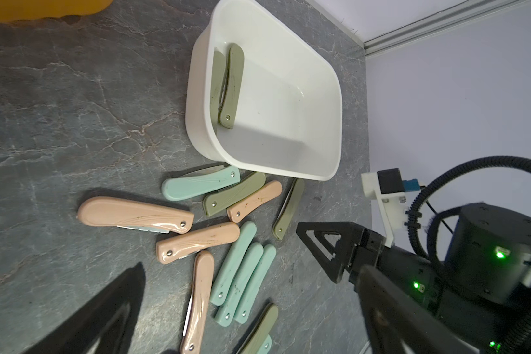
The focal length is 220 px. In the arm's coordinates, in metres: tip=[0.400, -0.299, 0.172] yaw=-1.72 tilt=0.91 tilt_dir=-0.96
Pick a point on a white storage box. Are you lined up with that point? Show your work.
White storage box: at (284, 139)
Spot straight below the gripper: (137, 229)
Gap right in the image ~ 0.214 m
Gap up in the image ~ 0.103 m
Image right, in the arm's axes = (cos(yaw), sin(yaw)) = (cos(-1.72), sin(-1.72)) = (-0.149, -0.989)
Image up, in the arm's axes = (-sin(yaw), cos(yaw)) = (0.989, -0.149)
Move = gap right * image right + gap up * image up = 0.214 * (-0.149, -0.989) + 0.103 * (0.989, -0.149) = (0.070, -0.227) m
Target = tip + move = (0.400, -0.299) + (0.070, -0.227) = (0.470, -0.526) m
Distance to move = sqrt(0.070**2 + (-0.227)**2) = 0.238 m
Lined up (within 0.02 m)? 0.238 >= 0.02, so no
